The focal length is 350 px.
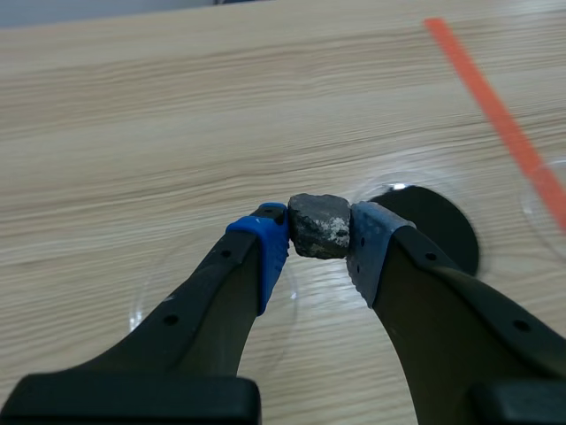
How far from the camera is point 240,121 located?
26.7 centimetres

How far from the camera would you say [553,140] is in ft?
0.850

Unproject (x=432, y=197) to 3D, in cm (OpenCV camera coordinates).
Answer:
(9.7, -1.5, 23.1)

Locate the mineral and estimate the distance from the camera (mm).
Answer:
(320, 226), 128 mm

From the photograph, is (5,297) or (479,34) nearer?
(5,297)

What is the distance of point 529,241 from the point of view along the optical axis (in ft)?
0.713

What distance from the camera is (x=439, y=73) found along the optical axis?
11.65 inches

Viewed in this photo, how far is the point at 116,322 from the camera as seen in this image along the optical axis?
0.192 metres

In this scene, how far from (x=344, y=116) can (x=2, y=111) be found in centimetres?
27.0

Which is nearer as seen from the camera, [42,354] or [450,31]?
[42,354]

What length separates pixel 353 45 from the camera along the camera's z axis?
31.4 centimetres

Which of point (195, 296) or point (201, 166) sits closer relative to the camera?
point (195, 296)

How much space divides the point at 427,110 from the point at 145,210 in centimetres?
22.4

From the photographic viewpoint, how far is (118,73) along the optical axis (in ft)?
0.965

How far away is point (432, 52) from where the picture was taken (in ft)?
1.015

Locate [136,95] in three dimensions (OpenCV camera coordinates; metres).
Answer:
(-0.122, -0.101, 0.281)

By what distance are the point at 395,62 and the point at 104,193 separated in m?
0.258

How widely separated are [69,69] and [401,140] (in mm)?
284
